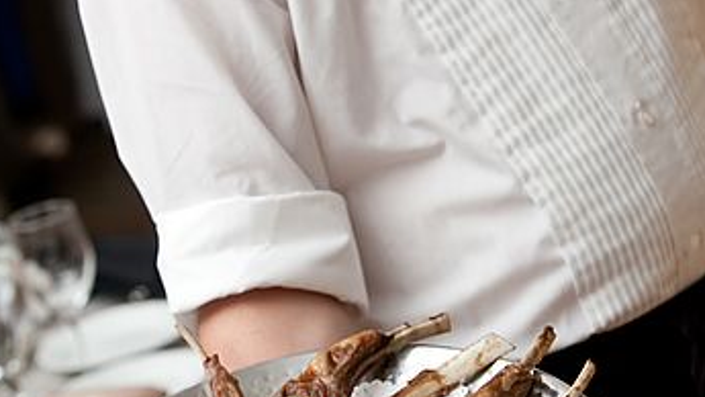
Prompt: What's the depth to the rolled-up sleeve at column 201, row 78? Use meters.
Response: About 1.787 meters.

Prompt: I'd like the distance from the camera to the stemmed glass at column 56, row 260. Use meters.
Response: About 2.389 meters.

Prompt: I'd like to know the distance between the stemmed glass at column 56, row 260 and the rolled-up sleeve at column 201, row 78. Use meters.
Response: About 0.643 meters.

